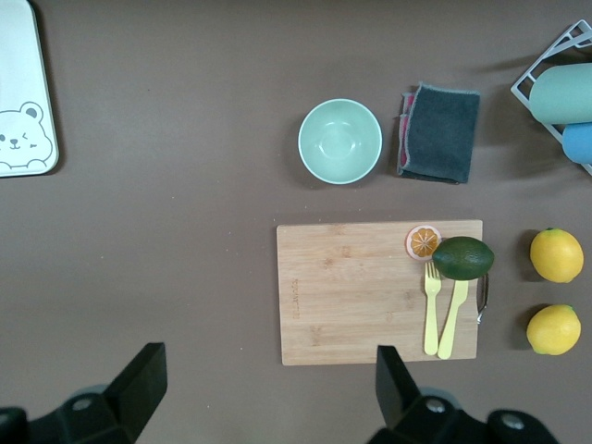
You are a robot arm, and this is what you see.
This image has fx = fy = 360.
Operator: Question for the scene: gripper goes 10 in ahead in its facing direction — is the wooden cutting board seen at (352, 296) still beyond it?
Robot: yes
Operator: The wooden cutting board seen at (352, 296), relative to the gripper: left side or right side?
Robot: right
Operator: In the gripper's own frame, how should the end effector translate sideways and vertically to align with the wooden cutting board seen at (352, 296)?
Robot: right 4.1 in; down 4.3 in
